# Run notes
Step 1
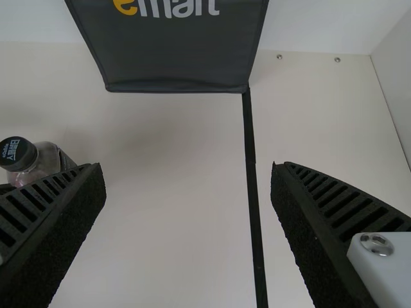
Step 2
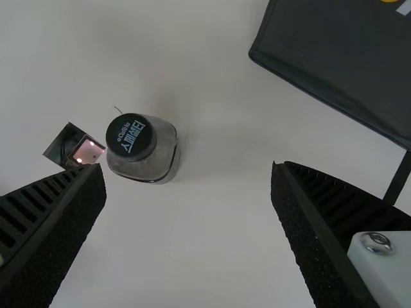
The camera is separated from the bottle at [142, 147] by 8 inches.
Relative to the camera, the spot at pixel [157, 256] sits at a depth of 14 inches.
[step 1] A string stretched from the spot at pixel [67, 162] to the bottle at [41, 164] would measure 2 inches.
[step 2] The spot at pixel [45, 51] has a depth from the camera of 15 inches.
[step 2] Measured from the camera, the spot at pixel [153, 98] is 15 inches away.
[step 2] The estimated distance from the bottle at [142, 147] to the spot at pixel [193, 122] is 7 inches.
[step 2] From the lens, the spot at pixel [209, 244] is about 14 inches away.
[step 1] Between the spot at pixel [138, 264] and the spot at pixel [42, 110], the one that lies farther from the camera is the spot at pixel [42, 110].
